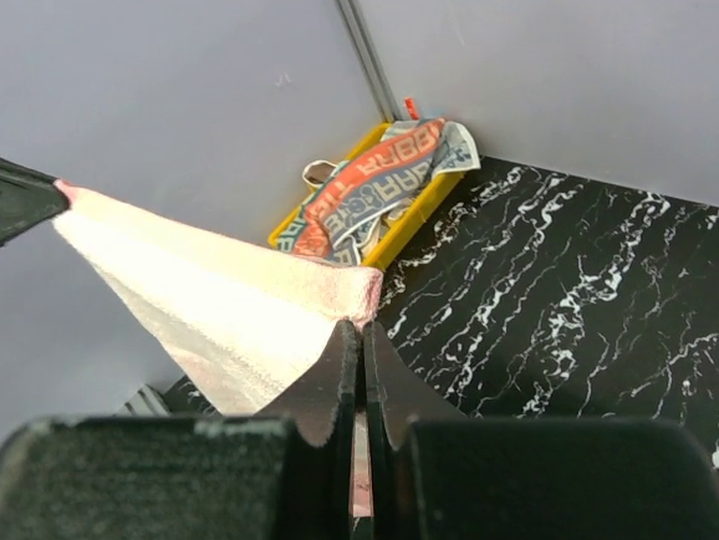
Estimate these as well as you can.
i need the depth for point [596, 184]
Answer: 79.3cm
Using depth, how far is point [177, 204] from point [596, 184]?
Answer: 69.8cm
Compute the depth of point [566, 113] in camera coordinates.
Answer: 74.4cm
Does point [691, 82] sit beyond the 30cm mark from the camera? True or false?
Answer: true
